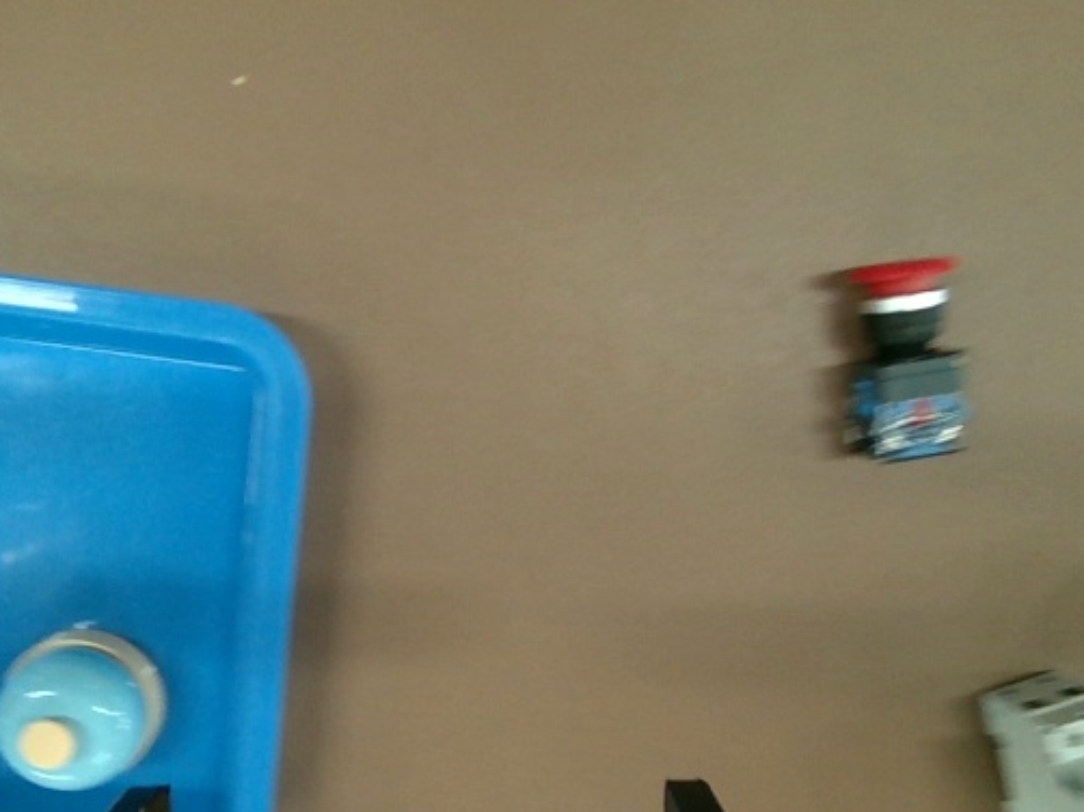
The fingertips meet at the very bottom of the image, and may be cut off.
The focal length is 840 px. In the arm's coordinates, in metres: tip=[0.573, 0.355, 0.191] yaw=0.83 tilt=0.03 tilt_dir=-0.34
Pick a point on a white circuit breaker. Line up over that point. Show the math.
White circuit breaker: pixel (1076, 754)
Where the gripper would land: (437, 563)
Error right in the image ≈ 0.261 m
Error up in the image ≈ -0.073 m
Image right, in the arm's axes = (cos(yaw), sin(yaw)) = (cos(0.83), sin(0.83)) = (0.675, 0.738)
Image up, in the arm's axes = (-sin(yaw), cos(yaw)) = (-0.738, 0.675)
Move = error right · image right + error up · image up = 0.261 · (0.675, 0.738) + (-0.073) · (-0.738, 0.675) = (0.230, 0.143) m
Goal = tip + move = (0.573, 0.355) + (0.230, 0.143) = (0.803, 0.498) m
Length of the move = √(0.230² + 0.143²) = 0.271 m
Already lined up (within 0.02 m)? 0.271 ≥ 0.02, so no
